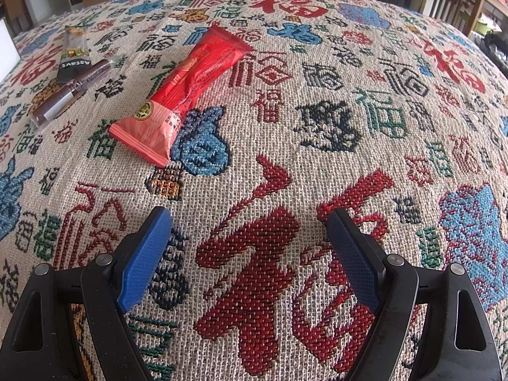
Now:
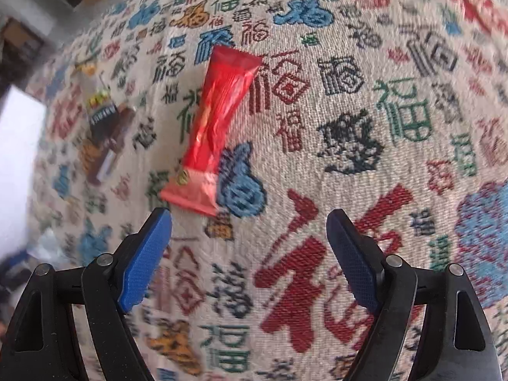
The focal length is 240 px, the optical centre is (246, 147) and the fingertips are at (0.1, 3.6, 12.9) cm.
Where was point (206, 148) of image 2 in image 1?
[181, 89]
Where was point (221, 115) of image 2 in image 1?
[205, 69]
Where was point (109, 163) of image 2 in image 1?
[63, 105]
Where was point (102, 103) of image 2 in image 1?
[79, 56]
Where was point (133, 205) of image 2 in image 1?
[69, 148]
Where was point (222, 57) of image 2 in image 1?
[216, 33]
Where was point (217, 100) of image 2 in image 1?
[205, 56]
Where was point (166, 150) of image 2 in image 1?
[129, 101]
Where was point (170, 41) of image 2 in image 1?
[165, 26]
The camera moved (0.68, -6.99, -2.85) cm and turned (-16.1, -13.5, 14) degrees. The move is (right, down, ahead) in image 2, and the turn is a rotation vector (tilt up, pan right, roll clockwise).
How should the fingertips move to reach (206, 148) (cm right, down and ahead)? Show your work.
Same point in image 1: (181, 89)
Lens distortion: small
Corrected for the turn = (181, 89) rotated by (16.1, 13.5, -14) degrees = (214, 28)
Disparity in y = 28 − 148 = -120 px
Pixels from centre = 28 − 147 = -119 px
Depth = (focal length × move down − pixels from centre × move ahead) ÷ disparity = (240 × (-6.99) − (-119) × (-2.85)) ÷ (-120) = (-1677.6 − 339.15) ÷ (-120) = -2016.75 ÷ (-120) = 16.8 cm
Right of the camera = (x − centre x) × depth ÷ focal length = (206 − 246) × 16.8 ÷ 240 = -2.8 cm
Down from the camera = (y − centre y) × depth ÷ focal length = (148 − 147) × 16.8 ÷ 240 = 0.1 cm
Offset = (right, down, depth) − fingertips = (-2.8, 0.1, 16.8) − (0.1, 3.6, 12.9) = (-2.9, -3.5, 3.9) cm
Between the fingers? no
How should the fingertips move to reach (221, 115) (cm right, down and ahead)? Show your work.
Same point in image 1: (205, 69)
Lens distortion: small
Corrected for the turn = (205, 69) rotated by (16.1, 13.5, -14) degrees = (232, -5)
Disparity in y = -5 − 115 = -120 px
Pixels from centre = -5 − 147 = -152 px
Depth = (focal length × move down − pixels from centre × move ahead) ÷ disparity = (240 × (-6.99) − (-152) × (-2.85)) ÷ (-120) = (-1677.6 − 433.2) ÷ (-120) = -2110.8 ÷ (-120) = 17.6 cm
Right of the camera = (x − centre x) × depth ÷ focal length = (221 − 246) × 17.6 ÷ 240 = -1.8 cm
Down from the camera = (y − centre y) × depth ÷ focal length = (115 − 147) × 17.6 ÷ 240 = -2.3 cm
Offset = (right, down, depth) − fingertips = (-1.8, -2.3, 17.6) − (0.1, 3.6, 12.9) = (-1.9, -5.9, 4.7) cm
Between the fingers? no
